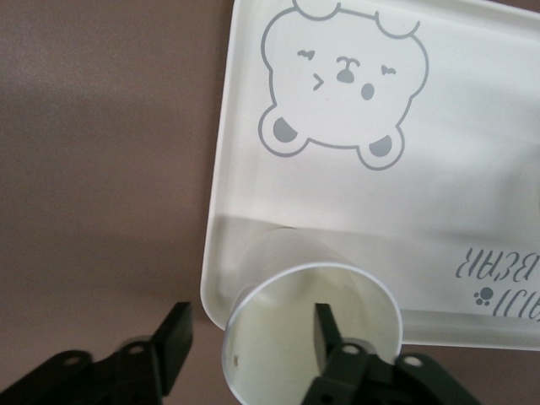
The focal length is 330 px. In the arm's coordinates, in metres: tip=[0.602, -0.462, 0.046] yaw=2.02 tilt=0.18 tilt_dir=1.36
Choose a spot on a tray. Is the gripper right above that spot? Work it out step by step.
Tray: at (473, 152)
Where the gripper would land: (245, 285)
Gap right in the picture ≈ 0.154 m
Gap up in the picture ≈ 0.084 m
Picture right, in the arm's axes = (cos(yaw), sin(yaw)) = (cos(2.02), sin(2.02)) = (-0.434, 0.901)
Picture up, in the arm's axes = (-sin(yaw), cos(yaw)) = (-0.901, -0.434)
Move = gap right * picture right + gap up * picture up = 0.154 * (-0.434, 0.901) + 0.084 * (-0.901, -0.434) = (-0.143, 0.102) m
Goal = tip + move = (0.602, -0.462) + (-0.143, 0.102) = (0.459, -0.360) m
Distance to move = sqrt((-0.143)^2 + 0.102^2) = 0.176 m
Lined up (within 0.02 m)? 0.176 >= 0.02, so no
